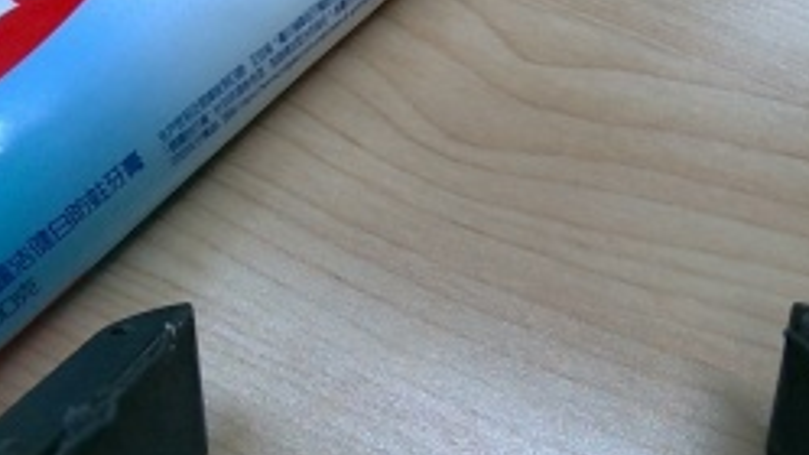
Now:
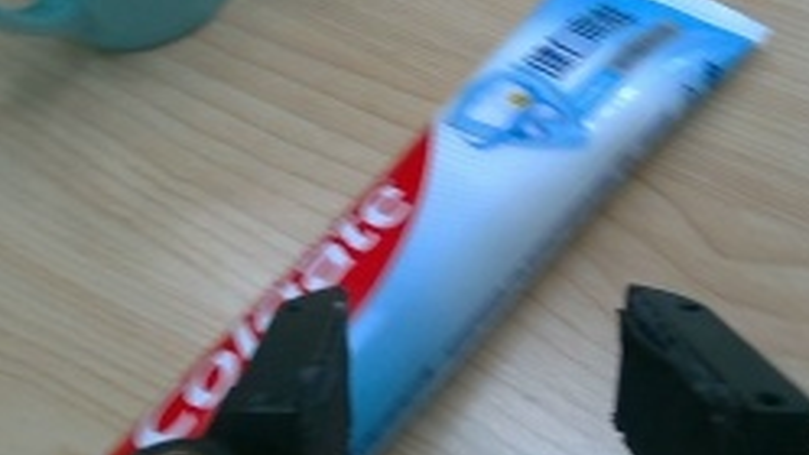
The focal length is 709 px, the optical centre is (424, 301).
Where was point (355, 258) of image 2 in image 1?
[23, 1]
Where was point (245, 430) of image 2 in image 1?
on the gripper
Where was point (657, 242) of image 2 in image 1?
[454, 48]
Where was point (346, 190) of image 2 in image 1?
hidden
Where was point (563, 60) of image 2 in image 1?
out of view
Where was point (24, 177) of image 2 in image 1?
out of view
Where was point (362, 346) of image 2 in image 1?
[23, 107]
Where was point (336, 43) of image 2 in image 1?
out of view
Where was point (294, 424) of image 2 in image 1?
on the gripper
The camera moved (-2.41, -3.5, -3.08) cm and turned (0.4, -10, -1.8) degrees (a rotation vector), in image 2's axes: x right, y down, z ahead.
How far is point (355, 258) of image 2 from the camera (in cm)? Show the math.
In image 1: (23, 1)
Lens distortion: small
With the camera's turn undone = (23, 1) rotated by (-0.4, 10, 1.8) degrees = (182, 20)
Shift in y = 20 − 258 = -238 px
Pixels from centre = 20 − 301 = -281 px
Depth = (focal length × move down − pixels from centre × move ahead) ÷ shift = (709 × (-3.5) − (-281) × (-3.08)) ÷ (-238) = (-2481.5 − 865.48) ÷ (-238) = -3346.98 ÷ (-238) = 14.1 cm
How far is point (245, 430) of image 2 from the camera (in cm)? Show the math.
In image 1: it moves with the camera, so can't triangulate
Depth by eye ≈ 7.1 cm
